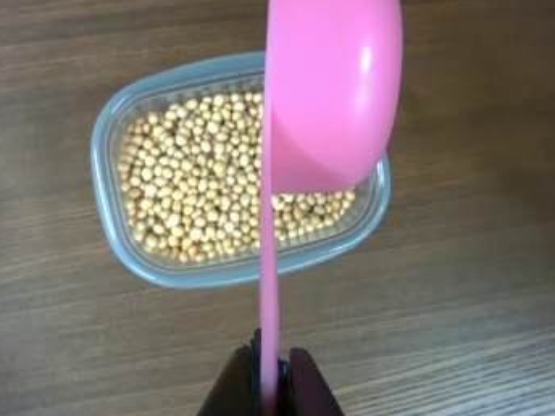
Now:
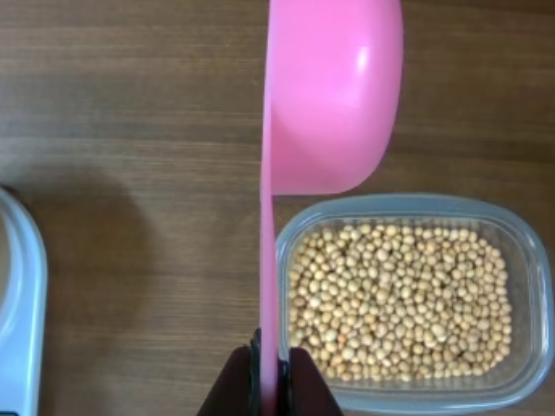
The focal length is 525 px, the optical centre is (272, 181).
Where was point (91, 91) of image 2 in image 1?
out of view
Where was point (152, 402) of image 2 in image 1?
[11, 337]
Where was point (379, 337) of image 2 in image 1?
[225, 210]
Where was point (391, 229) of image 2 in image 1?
[218, 99]
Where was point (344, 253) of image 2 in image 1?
[173, 133]
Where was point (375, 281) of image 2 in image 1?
[209, 155]
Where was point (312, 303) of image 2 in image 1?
[148, 192]
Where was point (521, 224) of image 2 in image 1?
hidden
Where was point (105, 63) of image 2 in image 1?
out of view
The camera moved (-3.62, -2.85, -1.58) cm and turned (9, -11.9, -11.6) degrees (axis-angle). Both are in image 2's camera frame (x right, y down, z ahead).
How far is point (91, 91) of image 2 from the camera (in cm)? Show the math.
In image 1: out of view, so can't triangulate
Depth ≈ 40.7 cm
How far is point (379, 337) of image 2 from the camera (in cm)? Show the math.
In image 1: (225, 210)
Lens distortion: small
With the camera's turn undone = (225, 210) rotated by (-9, 11.9, 11.6) degrees = (321, 295)
Disparity in x = 321 − 379 = -58 px
Pixels from centre = 321 − 272 = 49 px
Depth = (focal length × move right − pixels from centre × move ahead) / disparity = (525 × (-3.62) − 49 × (-1.58)) / (-58) = (-1900.5 − (-77.42)) / (-58) = -1823.08 / (-58) = 31.4 cm
